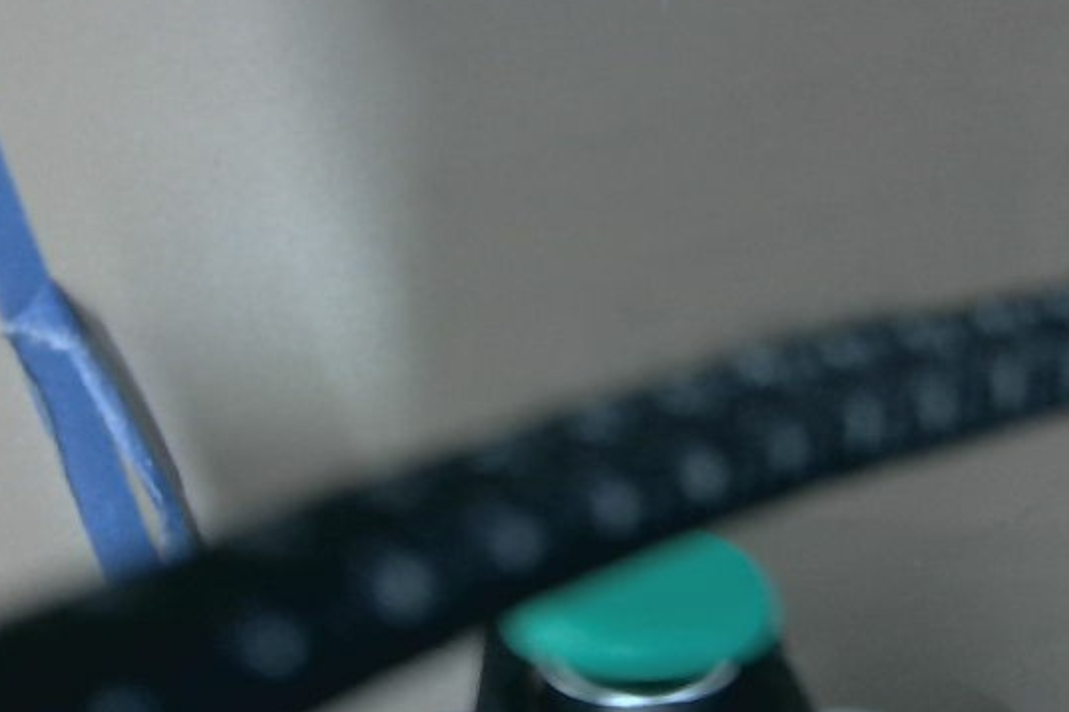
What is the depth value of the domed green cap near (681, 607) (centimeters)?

13.5 cm from the camera.

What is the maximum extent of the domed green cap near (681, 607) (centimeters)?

Best guess, 3.8 cm.

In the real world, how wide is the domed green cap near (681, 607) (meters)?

I'd estimate 0.018 m.

